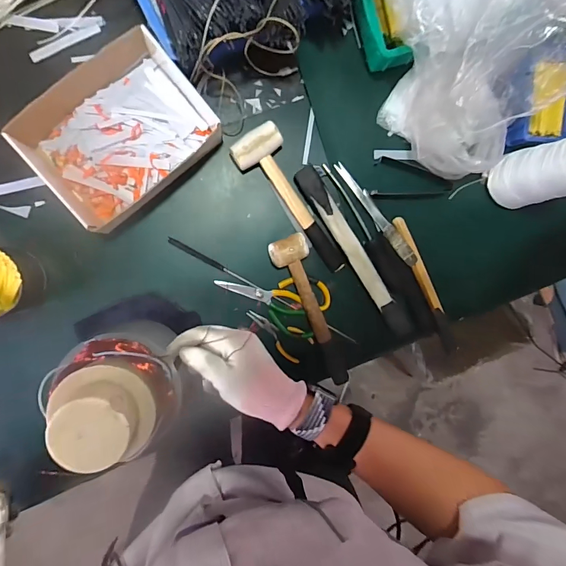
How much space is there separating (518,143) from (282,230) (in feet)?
1.435

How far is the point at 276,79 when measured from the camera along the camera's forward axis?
0.632m

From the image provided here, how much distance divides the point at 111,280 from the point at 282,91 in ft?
1.360

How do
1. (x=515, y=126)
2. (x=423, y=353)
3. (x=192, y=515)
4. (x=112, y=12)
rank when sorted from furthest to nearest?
(x=423, y=353) → (x=515, y=126) → (x=112, y=12) → (x=192, y=515)

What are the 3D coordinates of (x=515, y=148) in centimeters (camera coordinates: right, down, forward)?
(40.4, -23.4, 67.3)

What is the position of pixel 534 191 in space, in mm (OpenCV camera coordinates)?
(413, -151, 635)

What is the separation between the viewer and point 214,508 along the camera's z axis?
480mm

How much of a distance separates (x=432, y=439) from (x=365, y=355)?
124.8 cm

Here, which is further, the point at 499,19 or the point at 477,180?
the point at 477,180

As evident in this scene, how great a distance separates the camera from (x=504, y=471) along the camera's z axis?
1.707 metres

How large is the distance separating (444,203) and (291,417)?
1.653ft

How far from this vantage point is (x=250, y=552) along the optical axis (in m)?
0.335

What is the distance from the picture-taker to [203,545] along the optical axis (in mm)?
350

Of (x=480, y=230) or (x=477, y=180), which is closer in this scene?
(x=477, y=180)

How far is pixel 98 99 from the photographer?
575 mm

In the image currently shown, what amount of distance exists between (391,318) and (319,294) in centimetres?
13.2

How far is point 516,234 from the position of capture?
80.8 cm

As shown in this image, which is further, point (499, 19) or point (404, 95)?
point (404, 95)

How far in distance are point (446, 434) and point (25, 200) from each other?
67.85 inches

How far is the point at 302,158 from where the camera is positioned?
0.648 m

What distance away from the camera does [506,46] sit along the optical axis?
1.386 ft

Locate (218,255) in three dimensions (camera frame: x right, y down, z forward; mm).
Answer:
(-108, -46, 645)

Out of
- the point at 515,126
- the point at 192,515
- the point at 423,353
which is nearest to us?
the point at 192,515
